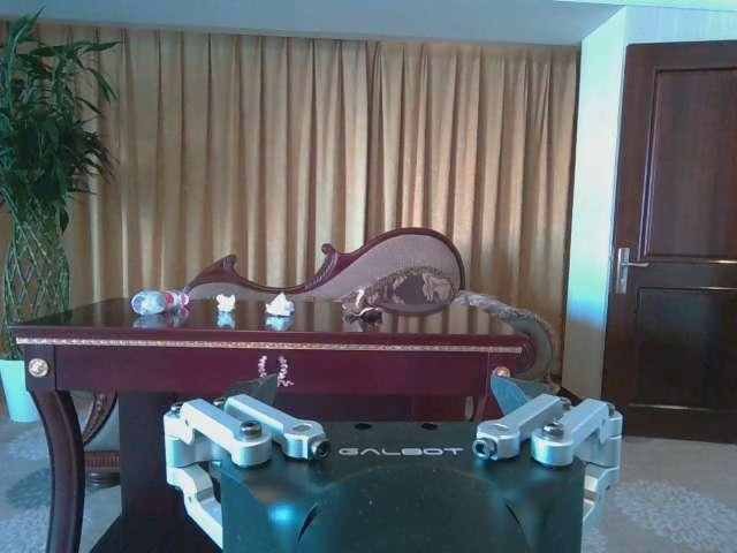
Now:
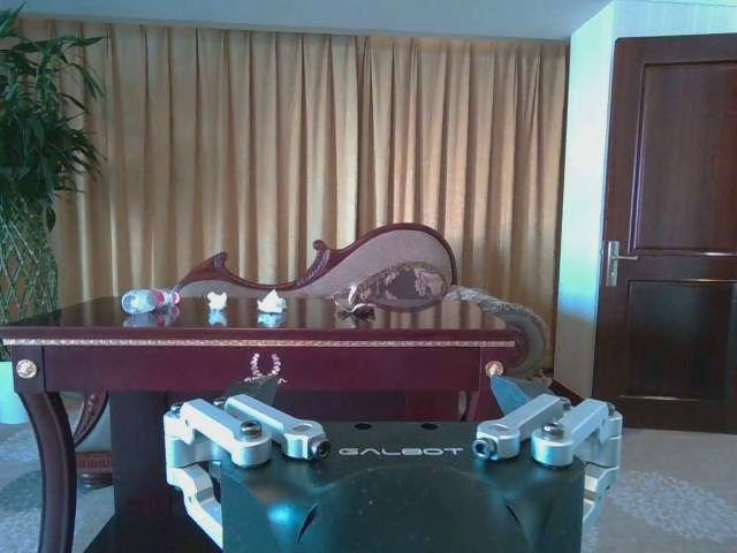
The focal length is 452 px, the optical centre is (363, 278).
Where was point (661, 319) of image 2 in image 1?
[672, 327]
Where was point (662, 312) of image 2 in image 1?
[673, 320]
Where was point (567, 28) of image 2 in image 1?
[577, 34]
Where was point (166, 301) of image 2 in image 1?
[175, 302]
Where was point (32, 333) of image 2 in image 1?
[44, 332]
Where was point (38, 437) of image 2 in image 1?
[48, 435]
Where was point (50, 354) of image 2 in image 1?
[61, 353]
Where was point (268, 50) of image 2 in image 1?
[280, 55]
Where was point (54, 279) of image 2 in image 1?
[66, 279]
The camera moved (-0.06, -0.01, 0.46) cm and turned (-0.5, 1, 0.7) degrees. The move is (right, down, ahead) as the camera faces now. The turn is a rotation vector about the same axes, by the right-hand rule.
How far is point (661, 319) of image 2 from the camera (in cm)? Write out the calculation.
Same point in image 1: (672, 327)
Lens distortion: small
Without the rotation = (672, 327) rotated by (0.5, -1, -0.7) degrees = (661, 319)
Parallax in x = 661 - 661 = 0 px, too small to triangulate
Depth ≈ 233.7 cm
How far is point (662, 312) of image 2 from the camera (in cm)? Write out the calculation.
Same point in image 1: (673, 320)
Lens distortion: small
Without the rotation = (673, 320) rotated by (0.5, -1, -0.7) degrees = (662, 312)
Parallax in x = 662 - 662 = 0 px, too small to triangulate
Depth ≈ 233.3 cm
